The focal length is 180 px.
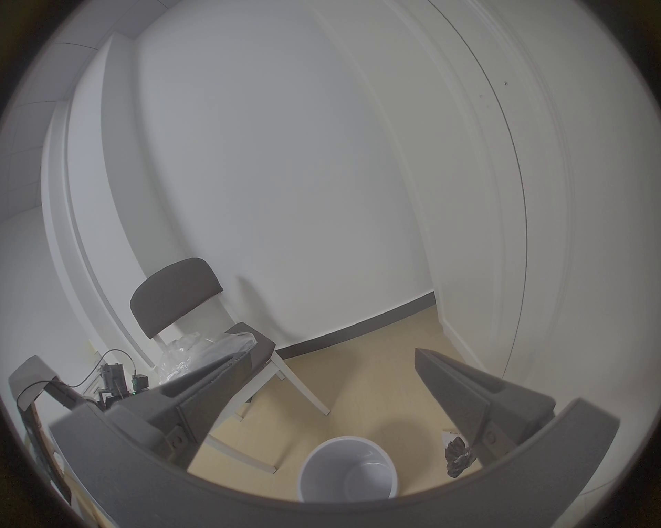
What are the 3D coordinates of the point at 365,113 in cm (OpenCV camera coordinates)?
(14.5, -63.2, 59.4)

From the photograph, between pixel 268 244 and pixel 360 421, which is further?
pixel 268 244

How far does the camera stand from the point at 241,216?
29.29 inches

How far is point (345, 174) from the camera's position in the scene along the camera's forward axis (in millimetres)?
690

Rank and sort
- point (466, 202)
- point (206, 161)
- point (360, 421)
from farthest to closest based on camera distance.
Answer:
1. point (206, 161)
2. point (360, 421)
3. point (466, 202)

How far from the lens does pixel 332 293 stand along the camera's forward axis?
0.874 metres

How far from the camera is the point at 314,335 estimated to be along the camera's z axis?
3.163 ft

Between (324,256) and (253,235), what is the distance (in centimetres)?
34.4

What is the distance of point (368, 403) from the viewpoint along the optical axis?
0.585 metres

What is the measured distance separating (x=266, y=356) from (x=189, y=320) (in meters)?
0.542

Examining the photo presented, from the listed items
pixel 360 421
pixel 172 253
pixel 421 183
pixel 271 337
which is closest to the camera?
pixel 421 183

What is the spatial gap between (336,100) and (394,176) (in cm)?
41.2

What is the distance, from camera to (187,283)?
0.603 meters

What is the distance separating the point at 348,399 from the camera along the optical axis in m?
0.638

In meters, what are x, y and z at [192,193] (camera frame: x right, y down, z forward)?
(-0.668, -0.347, 0.696)

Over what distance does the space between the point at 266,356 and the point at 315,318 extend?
48.1 centimetres

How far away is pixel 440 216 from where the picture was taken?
0.395 m

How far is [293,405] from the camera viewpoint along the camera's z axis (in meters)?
0.697

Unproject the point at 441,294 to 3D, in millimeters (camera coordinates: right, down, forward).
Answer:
(403, 105, 574)

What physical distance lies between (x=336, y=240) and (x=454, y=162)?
57.1cm

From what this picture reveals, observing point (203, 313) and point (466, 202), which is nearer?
point (466, 202)

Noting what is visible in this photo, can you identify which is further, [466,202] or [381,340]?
[381,340]

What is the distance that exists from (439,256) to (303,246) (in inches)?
21.60
